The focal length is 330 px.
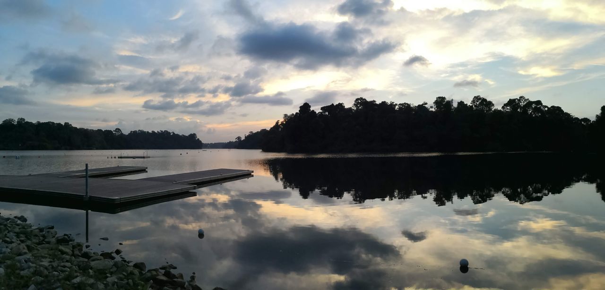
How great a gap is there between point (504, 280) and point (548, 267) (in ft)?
4.80

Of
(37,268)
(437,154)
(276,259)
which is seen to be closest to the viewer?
(37,268)

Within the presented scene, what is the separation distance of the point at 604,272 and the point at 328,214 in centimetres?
722

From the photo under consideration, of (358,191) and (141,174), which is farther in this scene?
(141,174)

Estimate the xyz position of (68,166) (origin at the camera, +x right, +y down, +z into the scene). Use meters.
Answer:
(-26.67, 2.40, 38.09)

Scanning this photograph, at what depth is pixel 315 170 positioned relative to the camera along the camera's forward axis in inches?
1220

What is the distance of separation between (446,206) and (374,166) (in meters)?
21.6

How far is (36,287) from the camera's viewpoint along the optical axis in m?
4.56

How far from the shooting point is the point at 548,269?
6719 millimetres

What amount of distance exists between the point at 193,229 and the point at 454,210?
9206mm

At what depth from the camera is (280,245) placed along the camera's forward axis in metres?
8.22

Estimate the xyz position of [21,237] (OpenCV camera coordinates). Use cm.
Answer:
(-648, 214, 772)

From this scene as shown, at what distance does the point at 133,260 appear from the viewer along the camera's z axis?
7.19 meters

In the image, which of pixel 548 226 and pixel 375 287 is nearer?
pixel 375 287

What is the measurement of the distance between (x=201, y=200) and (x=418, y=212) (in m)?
9.35

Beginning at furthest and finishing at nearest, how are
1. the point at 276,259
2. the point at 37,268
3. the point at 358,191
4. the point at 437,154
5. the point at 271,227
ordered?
the point at 437,154, the point at 358,191, the point at 271,227, the point at 276,259, the point at 37,268

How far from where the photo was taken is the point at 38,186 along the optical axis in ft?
50.6

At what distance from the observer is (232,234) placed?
9.31 meters

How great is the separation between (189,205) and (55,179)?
9681mm

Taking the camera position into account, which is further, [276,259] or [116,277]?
[276,259]

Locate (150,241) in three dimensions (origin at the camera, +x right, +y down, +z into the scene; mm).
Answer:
(-3966, 2502, 8703)

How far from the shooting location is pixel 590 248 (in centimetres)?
798

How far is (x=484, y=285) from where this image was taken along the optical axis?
598 centimetres
